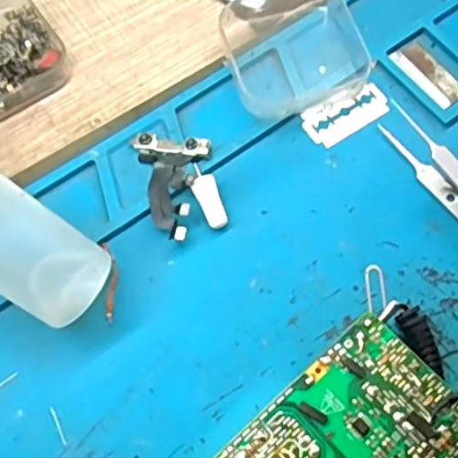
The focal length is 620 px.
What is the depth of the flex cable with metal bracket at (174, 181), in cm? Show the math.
Edge pixels: (152, 132), (181, 242)
Real span ≈ 5.0 cm
Span in the image = √((181 - 152)² + (242 - 132)²) = 114 px
Depth = focal length × real span / span in the image = 620 × 5.0 / 114 = 27.2 cm
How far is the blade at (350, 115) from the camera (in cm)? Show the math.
Edge pixels: (307, 135), (381, 91)
Real span ≈ 4.1 cm
Span in the image = √((381 - 307)² + (135 - 91)²) = 86 px
Depth = focal length × real span / span in the image = 620 × 4.1 / 86 = 29.6 cm
